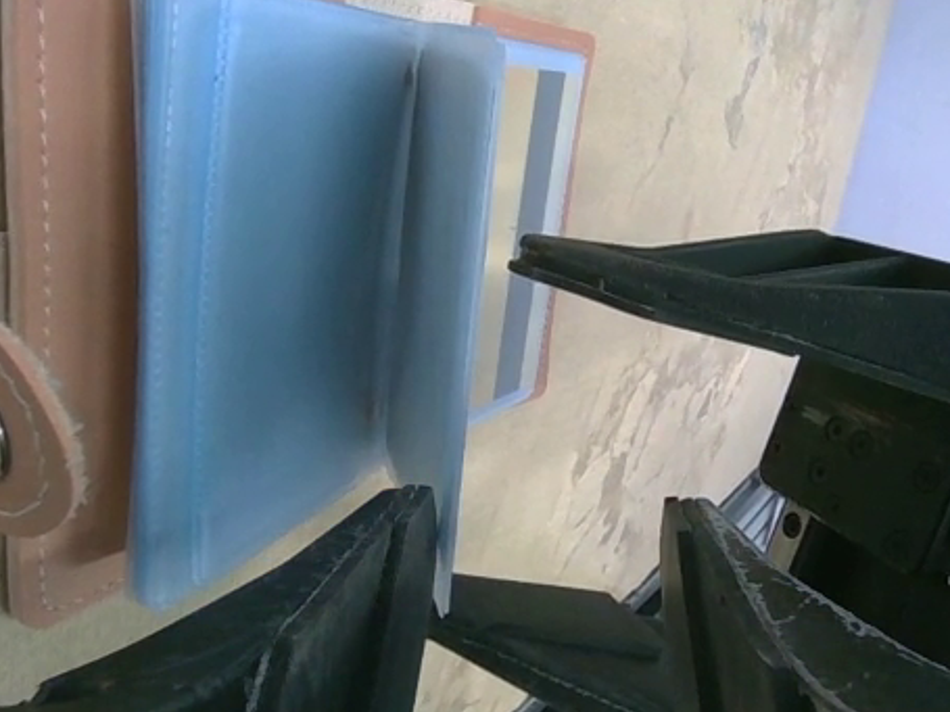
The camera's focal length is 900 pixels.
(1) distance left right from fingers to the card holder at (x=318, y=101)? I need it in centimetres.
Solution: Left 3.7cm.
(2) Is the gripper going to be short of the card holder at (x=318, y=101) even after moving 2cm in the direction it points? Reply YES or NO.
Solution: YES.
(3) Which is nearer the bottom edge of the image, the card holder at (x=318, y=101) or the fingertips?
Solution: The fingertips.
